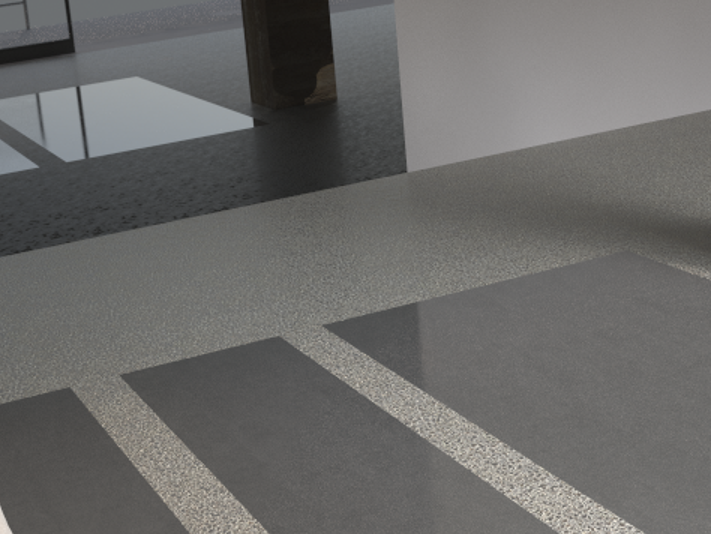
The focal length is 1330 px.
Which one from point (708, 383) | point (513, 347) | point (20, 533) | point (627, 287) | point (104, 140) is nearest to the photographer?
point (20, 533)

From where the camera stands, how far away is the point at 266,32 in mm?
4459

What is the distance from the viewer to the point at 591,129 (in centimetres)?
518

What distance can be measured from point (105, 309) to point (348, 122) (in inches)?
54.5

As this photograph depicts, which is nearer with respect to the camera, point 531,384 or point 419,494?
point 419,494

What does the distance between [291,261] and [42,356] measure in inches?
34.8

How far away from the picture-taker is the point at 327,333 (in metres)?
3.36

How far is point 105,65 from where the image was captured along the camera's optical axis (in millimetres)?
4227

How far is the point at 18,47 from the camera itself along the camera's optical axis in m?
4.08

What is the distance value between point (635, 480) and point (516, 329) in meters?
0.80

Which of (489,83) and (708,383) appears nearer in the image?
(708,383)

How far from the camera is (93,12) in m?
4.16

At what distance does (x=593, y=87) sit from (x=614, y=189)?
841 mm

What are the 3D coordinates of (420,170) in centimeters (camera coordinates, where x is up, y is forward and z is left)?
(35, 486, -23)

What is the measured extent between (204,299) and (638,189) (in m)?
1.54

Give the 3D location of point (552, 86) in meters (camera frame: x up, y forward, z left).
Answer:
(0.68, 5.05, -0.73)

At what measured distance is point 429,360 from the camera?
124 inches

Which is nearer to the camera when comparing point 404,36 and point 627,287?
point 627,287

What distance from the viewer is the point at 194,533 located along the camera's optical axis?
2.44m

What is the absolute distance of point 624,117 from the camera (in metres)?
5.24

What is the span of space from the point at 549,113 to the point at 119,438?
2.71 metres

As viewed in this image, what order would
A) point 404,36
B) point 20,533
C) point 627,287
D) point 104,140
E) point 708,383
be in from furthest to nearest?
point 404,36 > point 104,140 > point 627,287 > point 708,383 > point 20,533

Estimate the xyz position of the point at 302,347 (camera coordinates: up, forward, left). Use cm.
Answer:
(-19, 328, 13)
